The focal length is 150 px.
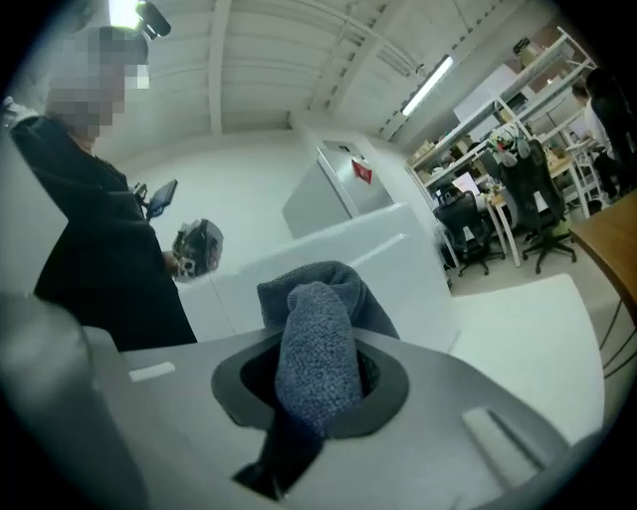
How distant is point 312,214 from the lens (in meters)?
0.79

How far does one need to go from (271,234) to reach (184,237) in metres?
0.81

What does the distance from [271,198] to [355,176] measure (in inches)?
28.88

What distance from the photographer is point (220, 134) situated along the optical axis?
3.780ft

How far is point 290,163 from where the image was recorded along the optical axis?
1326mm

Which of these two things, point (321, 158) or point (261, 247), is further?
point (261, 247)

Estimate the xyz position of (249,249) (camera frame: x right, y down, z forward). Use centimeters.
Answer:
(-47.5, -1.3, 97.5)

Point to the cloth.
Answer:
(317, 350)

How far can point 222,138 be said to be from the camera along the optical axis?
1151 millimetres

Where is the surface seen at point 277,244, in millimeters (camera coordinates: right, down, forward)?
(-298, -49, 1054)

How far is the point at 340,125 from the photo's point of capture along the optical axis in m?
1.57

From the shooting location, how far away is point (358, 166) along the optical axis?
28.01 inches

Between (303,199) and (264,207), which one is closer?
(303,199)

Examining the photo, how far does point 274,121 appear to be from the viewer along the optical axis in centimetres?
144.5

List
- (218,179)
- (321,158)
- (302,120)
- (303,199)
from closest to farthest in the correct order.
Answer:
(321,158) < (303,199) < (218,179) < (302,120)

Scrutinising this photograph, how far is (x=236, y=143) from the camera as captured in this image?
1.19 m

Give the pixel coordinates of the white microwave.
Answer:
[338,254]

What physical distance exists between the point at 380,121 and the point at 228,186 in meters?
2.77

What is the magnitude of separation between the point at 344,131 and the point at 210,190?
1.62m
